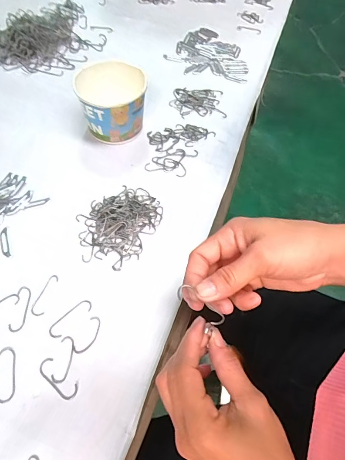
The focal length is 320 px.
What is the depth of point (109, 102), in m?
0.403
